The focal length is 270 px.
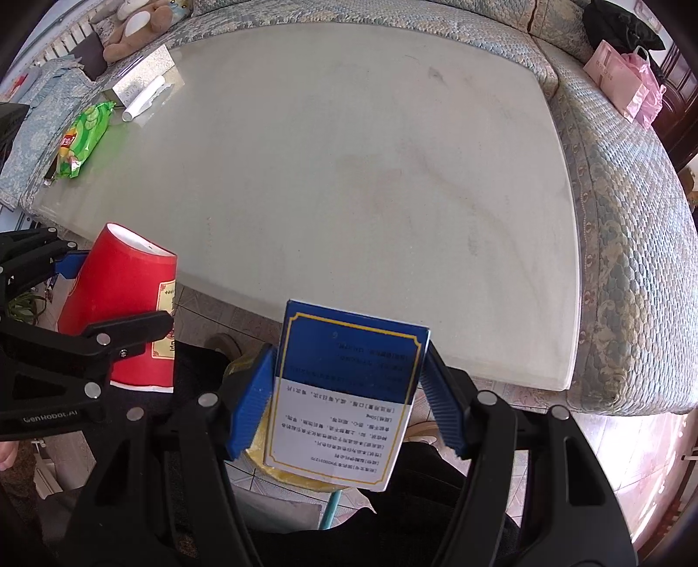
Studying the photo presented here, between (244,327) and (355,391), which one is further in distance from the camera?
(244,327)

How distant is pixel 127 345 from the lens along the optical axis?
0.09 metres

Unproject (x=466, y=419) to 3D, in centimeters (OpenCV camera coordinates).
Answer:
(3.6, 4.3, 6.9)

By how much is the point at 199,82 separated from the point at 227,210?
1.250 feet

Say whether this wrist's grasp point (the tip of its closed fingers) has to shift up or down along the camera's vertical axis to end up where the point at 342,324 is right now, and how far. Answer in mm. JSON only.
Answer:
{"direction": "up", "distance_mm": 19}

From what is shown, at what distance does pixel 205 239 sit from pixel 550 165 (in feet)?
1.55

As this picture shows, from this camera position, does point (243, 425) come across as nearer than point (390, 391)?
Yes

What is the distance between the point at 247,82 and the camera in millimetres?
352

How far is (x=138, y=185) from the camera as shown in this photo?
11.79 inches

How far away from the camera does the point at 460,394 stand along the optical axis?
0.08m

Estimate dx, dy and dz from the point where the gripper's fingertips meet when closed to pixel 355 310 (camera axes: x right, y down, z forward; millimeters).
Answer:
(4, -10, 110)

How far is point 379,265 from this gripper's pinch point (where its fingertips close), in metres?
0.13

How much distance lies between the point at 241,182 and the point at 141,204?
6.76 inches

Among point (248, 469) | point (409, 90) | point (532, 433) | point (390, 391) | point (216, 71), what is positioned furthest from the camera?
point (248, 469)

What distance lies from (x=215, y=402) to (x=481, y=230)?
27.7 centimetres

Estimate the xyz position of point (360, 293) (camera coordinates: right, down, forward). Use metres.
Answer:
(0.009, 0.012, 0.243)

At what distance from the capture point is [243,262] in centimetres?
25.6

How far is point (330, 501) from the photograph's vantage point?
470 mm

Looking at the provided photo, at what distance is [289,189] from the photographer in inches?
10.90

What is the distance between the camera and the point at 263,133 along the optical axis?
307 millimetres

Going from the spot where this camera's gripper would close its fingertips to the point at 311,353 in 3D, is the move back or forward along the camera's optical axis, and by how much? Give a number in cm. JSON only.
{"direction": "back", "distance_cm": 2.4}

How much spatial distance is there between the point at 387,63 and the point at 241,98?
0.26 metres

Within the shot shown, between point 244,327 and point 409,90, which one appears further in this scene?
point 244,327

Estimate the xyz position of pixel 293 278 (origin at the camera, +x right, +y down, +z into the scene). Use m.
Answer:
(-0.053, -0.002, 0.250)

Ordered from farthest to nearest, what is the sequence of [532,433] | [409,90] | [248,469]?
[248,469], [409,90], [532,433]

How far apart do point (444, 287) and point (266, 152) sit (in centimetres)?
25.9

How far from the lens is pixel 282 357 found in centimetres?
10.6
